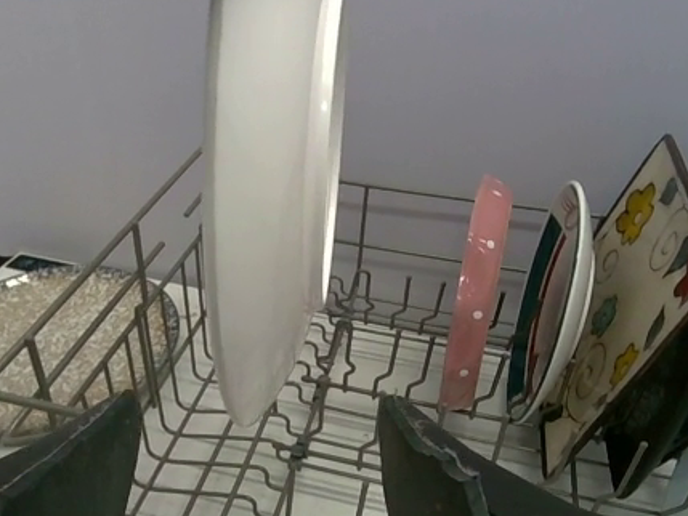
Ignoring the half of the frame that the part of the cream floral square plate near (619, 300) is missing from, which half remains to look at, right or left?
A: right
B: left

A

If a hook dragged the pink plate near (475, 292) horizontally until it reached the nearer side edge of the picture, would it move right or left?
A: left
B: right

B

